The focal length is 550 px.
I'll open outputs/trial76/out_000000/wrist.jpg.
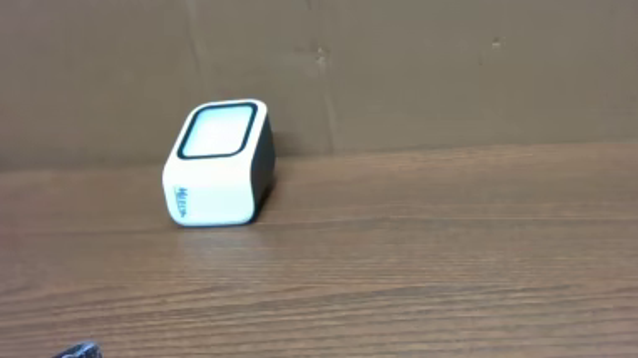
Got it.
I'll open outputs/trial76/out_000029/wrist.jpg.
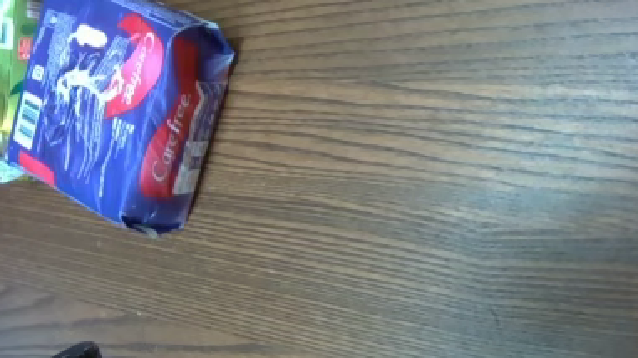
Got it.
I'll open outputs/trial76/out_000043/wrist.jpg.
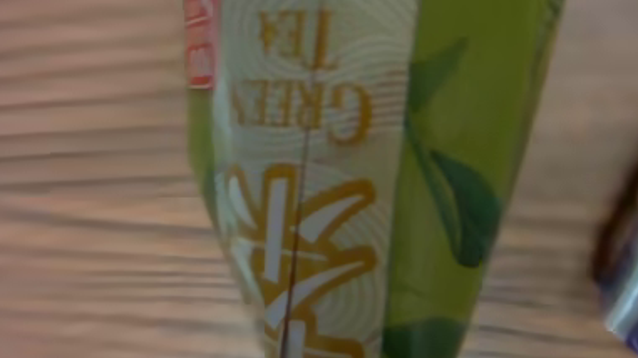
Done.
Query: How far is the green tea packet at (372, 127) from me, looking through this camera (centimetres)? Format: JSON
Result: {"value_cm": 6.9}
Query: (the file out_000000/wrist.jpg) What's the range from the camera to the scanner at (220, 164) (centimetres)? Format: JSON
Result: {"value_cm": 52.3}
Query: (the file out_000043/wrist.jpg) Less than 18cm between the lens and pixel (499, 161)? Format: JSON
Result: {"value": true}
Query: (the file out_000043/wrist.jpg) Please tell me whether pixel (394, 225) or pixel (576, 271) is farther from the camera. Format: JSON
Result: {"value": "pixel (576, 271)"}
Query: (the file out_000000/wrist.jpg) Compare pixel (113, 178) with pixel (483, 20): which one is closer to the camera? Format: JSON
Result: {"value": "pixel (483, 20)"}
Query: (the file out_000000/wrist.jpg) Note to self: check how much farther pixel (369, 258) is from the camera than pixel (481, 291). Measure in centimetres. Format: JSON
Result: {"value_cm": 6.2}
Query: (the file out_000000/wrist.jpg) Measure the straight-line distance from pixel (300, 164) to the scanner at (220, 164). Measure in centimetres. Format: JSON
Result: {"value_cm": 14.0}
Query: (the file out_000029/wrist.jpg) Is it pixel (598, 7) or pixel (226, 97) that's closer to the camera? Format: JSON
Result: {"value": "pixel (598, 7)"}
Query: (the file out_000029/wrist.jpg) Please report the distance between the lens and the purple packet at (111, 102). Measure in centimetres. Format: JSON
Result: {"value_cm": 31.6}
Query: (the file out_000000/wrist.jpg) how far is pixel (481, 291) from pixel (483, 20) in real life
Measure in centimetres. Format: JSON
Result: {"value_cm": 30.0}
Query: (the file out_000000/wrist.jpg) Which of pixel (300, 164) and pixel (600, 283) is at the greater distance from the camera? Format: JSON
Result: {"value": "pixel (300, 164)"}
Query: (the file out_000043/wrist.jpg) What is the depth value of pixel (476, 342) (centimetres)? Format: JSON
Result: {"value_cm": 15.6}
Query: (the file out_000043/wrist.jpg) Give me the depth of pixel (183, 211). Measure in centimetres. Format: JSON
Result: {"value_cm": 15.5}
